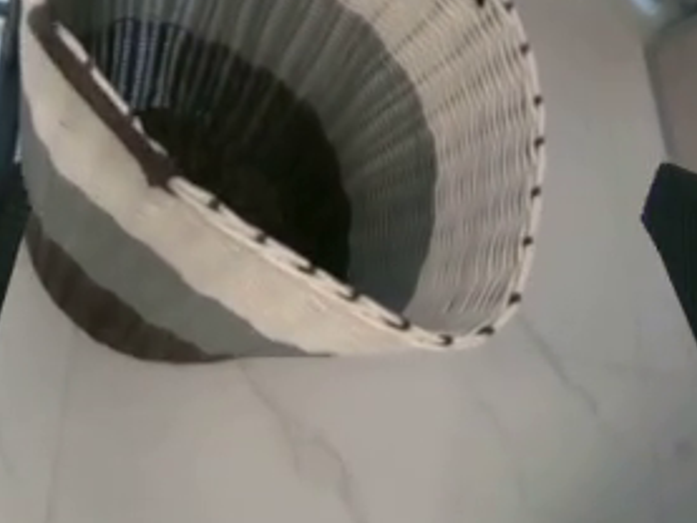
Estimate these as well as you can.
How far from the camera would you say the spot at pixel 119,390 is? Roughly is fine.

About 35 inches from the camera.

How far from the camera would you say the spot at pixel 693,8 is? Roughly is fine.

About 57 inches from the camera.

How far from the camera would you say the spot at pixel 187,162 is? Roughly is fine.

About 37 inches from the camera.

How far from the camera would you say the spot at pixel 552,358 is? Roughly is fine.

About 46 inches from the camera.

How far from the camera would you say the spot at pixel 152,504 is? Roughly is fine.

About 34 inches from the camera.

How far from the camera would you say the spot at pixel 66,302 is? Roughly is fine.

About 34 inches from the camera.

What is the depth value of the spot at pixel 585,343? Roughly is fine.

47 inches.

